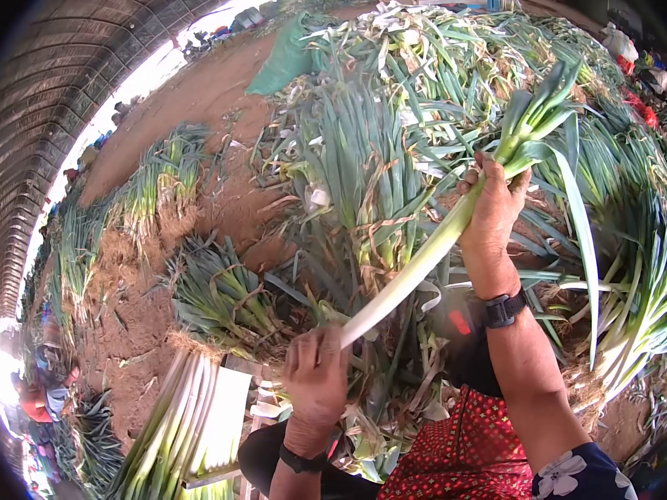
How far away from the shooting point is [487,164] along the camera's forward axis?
25.3 centimetres

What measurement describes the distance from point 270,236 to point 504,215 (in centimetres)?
102.0

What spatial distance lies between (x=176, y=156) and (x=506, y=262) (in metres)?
2.045

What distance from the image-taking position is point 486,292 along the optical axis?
244 millimetres

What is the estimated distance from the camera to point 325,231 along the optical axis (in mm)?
1005

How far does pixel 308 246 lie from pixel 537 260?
2.904 ft

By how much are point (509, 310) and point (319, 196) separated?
88.7 cm

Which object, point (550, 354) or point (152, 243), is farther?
point (152, 243)

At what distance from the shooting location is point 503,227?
8.99 inches

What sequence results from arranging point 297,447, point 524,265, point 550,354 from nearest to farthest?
point 550,354
point 297,447
point 524,265

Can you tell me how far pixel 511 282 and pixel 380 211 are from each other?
683 millimetres

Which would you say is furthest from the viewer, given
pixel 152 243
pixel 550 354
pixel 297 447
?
pixel 152 243

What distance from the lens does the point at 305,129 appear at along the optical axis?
3.830 feet

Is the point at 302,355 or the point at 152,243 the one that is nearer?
the point at 302,355

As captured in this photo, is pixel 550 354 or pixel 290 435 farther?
pixel 290 435

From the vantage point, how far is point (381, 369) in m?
0.700

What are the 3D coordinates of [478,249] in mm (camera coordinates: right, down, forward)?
(157, -2, 246)

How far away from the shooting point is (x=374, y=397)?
25.27 inches

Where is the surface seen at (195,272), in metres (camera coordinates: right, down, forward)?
(-0.594, 0.091, 0.980)

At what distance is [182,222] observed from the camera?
52.75 inches

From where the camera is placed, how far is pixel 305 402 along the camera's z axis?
0.256 meters

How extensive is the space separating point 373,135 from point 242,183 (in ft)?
2.737

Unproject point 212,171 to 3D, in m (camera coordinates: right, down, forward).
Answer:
(-0.863, -0.562, 1.624)
